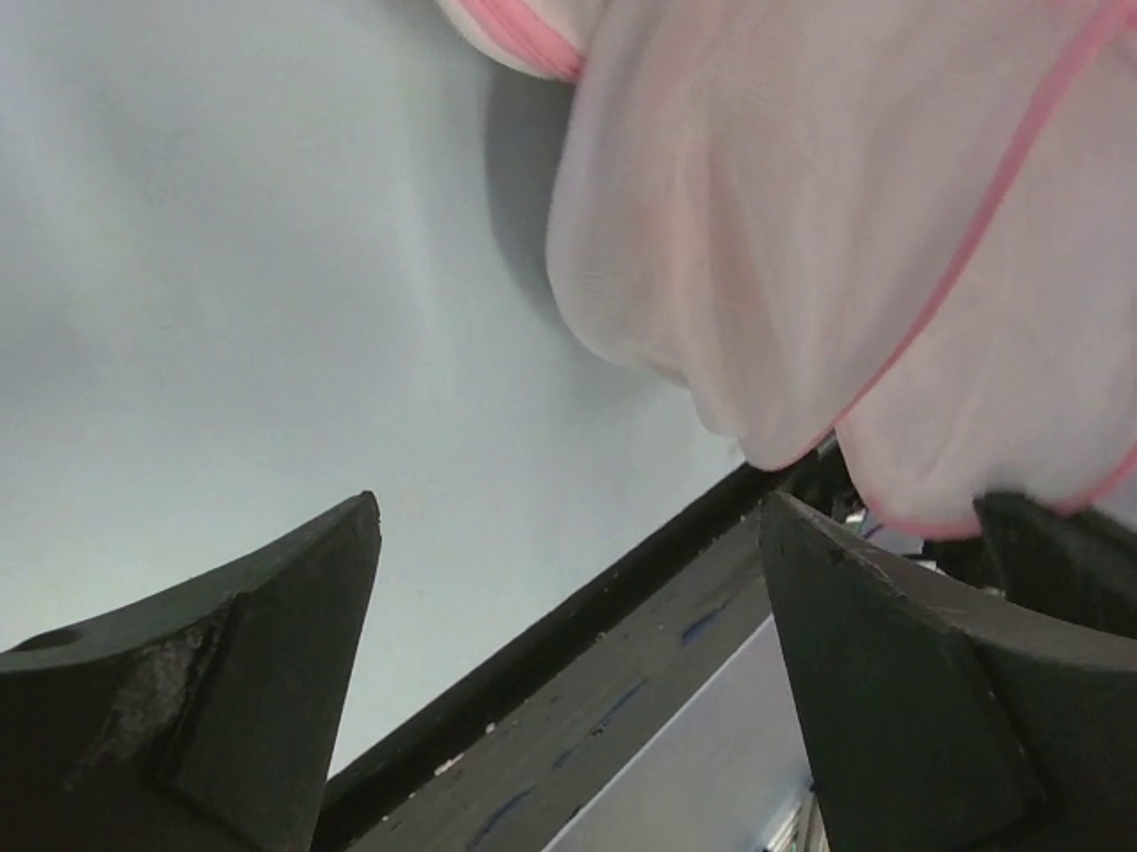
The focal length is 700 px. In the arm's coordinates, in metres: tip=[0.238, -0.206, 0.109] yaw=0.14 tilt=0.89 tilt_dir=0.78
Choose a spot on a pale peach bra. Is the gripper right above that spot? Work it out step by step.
Pale peach bra: pixel (823, 220)
Spot straight below the gripper: (334, 398)
Error right in the picture ≈ 0.097 m
Error up in the picture ≈ 0.053 m
Picture right, in the arm's axes = (cos(yaw), sin(yaw)) = (cos(0.14), sin(0.14)) = (0.990, 0.140)
Picture up, in the arm's axes = (-sin(yaw), cos(yaw)) = (-0.140, 0.990)
Move = error right × picture right + error up × picture up = 0.097 × (0.990, 0.140) + 0.053 × (-0.140, 0.990) = (0.089, 0.066) m
Goal = tip + move = (0.238, -0.206) + (0.089, 0.066) = (0.327, -0.140) m
Length of the move = √(0.089² + 0.066²) = 0.111 m
Lined up (within 0.02 m)? 0.111 ≥ 0.02, so no
